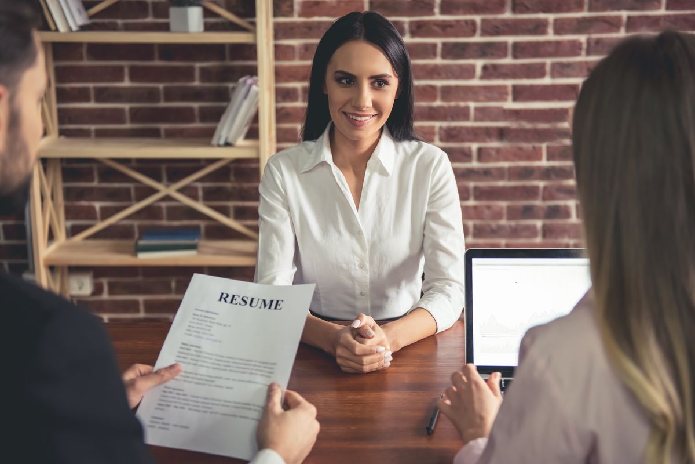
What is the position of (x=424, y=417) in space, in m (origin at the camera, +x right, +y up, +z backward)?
(0.13, -0.31, -1.12)

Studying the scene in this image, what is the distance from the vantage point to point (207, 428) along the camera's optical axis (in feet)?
3.35

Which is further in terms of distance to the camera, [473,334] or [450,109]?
[450,109]

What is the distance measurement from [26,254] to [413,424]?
229 centimetres

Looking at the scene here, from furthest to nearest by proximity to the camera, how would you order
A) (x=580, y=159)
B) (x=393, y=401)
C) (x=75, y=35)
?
(x=75, y=35) > (x=393, y=401) > (x=580, y=159)

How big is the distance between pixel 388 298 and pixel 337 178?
0.35 m

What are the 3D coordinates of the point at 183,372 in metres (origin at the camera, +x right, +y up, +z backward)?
(-0.27, -0.23, -1.08)

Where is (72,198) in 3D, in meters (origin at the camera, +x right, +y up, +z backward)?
(-1.15, 0.14, -2.78)

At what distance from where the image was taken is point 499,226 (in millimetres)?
2781

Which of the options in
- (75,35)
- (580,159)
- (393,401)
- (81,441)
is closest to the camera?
(81,441)

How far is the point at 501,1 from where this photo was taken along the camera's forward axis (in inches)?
102

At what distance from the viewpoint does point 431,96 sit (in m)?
2.66

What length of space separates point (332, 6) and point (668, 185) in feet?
6.94

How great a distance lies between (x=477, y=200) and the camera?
276 centimetres

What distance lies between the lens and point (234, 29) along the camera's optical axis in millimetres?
2619

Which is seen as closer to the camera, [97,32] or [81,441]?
[81,441]

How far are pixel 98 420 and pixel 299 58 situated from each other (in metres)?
2.17

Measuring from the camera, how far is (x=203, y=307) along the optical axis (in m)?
1.14

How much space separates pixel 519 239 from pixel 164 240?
146cm

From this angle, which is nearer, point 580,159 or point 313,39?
point 580,159

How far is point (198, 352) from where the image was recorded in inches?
43.1

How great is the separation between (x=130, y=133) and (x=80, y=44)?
38cm

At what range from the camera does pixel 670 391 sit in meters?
0.67
